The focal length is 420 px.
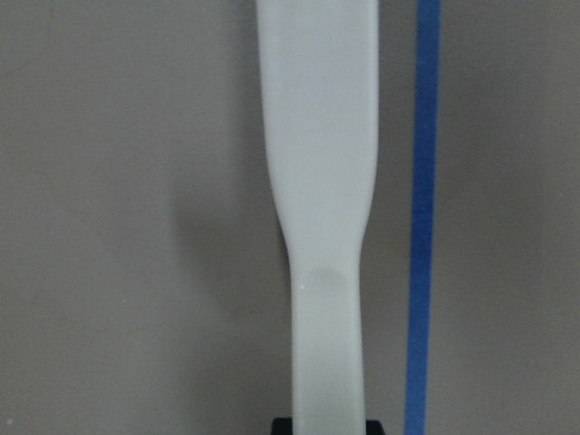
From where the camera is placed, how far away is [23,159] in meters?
0.200

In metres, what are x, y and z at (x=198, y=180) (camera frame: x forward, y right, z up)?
(0.198, -0.043, 0.017)

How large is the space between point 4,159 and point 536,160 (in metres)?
0.249

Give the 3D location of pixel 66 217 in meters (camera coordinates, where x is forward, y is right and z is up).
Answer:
(0.203, -0.109, 0.000)

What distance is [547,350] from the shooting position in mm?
201

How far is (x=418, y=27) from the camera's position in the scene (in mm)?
185

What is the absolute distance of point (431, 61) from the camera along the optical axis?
0.186 m

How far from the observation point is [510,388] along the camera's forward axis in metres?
0.204

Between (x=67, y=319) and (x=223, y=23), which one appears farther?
(x=67, y=319)

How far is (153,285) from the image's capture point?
0.673ft

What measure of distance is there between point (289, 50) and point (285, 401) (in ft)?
0.539

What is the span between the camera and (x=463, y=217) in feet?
0.638

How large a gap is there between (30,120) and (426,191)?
0.620 ft

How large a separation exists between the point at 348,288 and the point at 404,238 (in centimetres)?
6.6

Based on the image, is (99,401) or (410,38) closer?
(410,38)

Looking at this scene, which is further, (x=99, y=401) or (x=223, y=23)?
(x=99, y=401)

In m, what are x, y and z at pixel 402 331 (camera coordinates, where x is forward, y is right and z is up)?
(0.203, 0.054, -0.056)

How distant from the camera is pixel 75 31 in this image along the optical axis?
19.1 cm

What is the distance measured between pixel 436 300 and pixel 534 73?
0.365 ft

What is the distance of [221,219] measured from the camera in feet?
0.655
